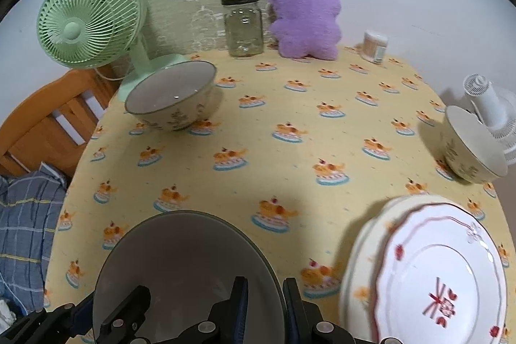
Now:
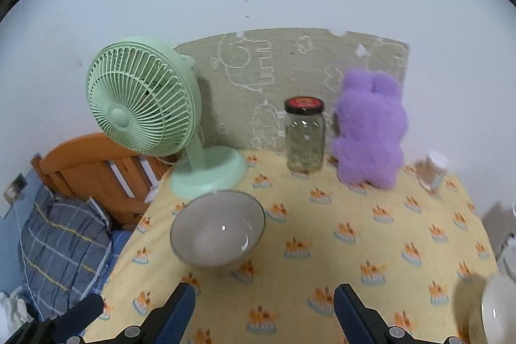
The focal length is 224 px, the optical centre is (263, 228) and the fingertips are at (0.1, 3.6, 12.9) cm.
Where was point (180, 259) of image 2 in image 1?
[137, 124]
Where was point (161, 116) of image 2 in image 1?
[111, 18]
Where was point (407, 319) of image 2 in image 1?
[379, 144]
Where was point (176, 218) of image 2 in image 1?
[130, 93]
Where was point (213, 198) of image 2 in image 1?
[165, 71]
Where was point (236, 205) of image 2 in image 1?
[187, 72]
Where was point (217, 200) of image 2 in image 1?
[168, 72]
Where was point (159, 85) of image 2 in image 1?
out of view
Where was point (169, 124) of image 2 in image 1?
[118, 22]
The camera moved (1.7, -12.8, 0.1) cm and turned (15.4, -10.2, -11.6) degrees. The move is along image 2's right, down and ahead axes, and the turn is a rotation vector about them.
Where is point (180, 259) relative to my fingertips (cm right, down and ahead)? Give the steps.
Same point in image 1: (137, 124)
Lens distortion: too large to triangulate
Depth by eye ≈ 25.0 cm
Right of the camera ≈ -9.8 cm
Down from the camera ≈ 3.7 cm
Offset = (right, down, depth) - fingertips = (-9.8, 3.7, 25.0) - (0.1, 3.6, 12.9) = (-9.9, 0.1, 12.1) cm
Between the fingers? no
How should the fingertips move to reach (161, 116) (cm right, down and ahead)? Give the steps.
Same point in image 1: (111, 18)
Lens distortion: too large to triangulate
Depth by eye ≈ 24.3 cm
Right of the camera ≈ -13.4 cm
Down from the camera ≈ -14.5 cm
Offset = (right, down, depth) - fingertips = (-13.4, -14.5, 24.3) - (0.1, 3.6, 12.9) = (-13.5, -18.1, 11.4) cm
Between the fingers? no
